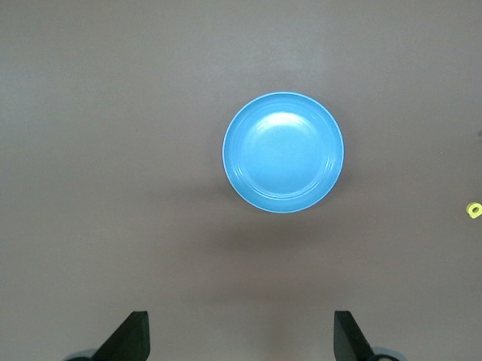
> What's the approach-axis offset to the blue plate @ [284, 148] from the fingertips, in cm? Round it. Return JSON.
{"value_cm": 37}
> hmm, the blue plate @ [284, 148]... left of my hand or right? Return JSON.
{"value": "right"}
